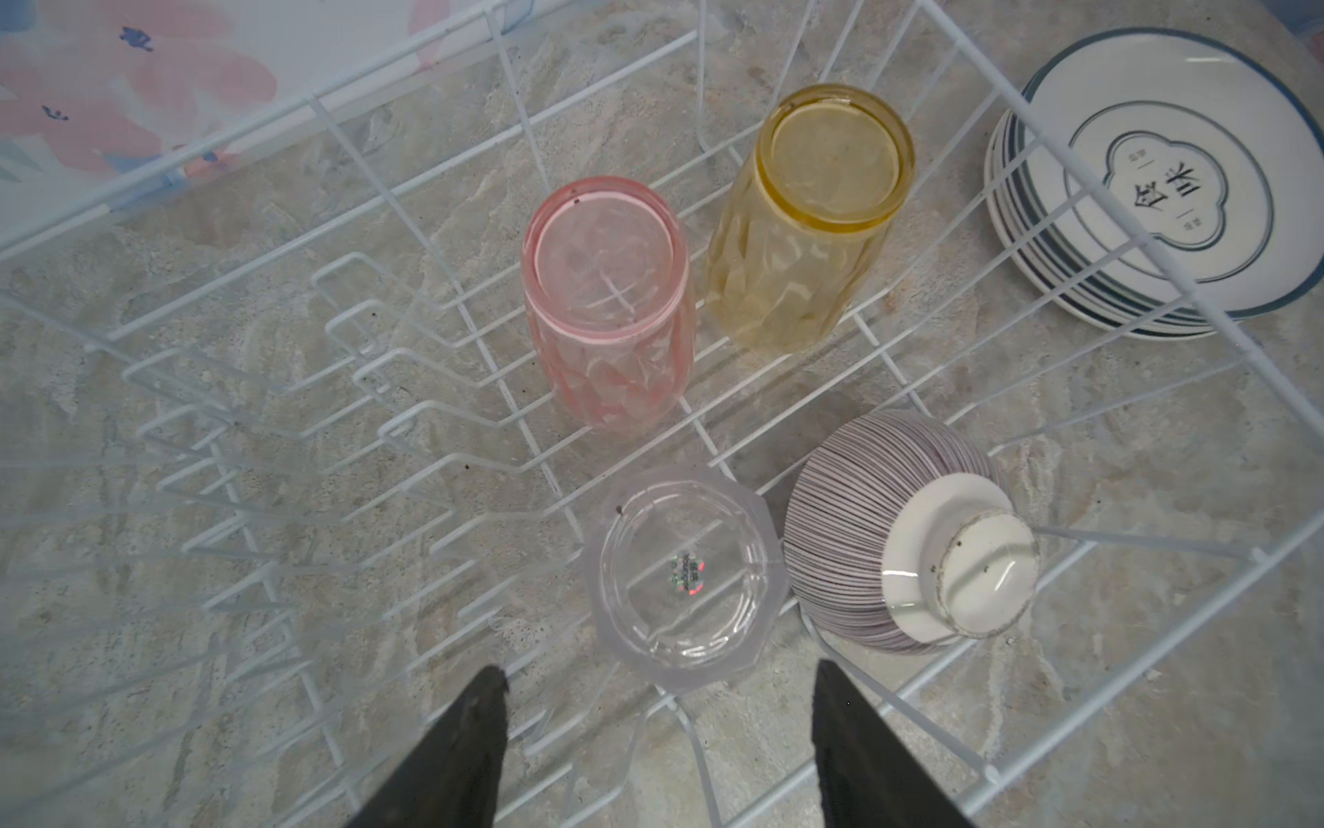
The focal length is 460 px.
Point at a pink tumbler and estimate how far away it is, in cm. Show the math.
Pixel: (609, 306)
Edges: (528, 314), (688, 293)
Size in the image = √((688 - 528)² + (314 - 293)²) = 161 px
Actual size ≈ 6.0 cm
Distance from the camera = focal length · actual size / size in the image = 460 · 6.0 / 161 = 17.1 cm
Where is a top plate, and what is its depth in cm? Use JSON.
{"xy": [1188, 127], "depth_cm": 28.4}
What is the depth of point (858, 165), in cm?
18.4
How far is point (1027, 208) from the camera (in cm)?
26.2
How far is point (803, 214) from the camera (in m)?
0.176
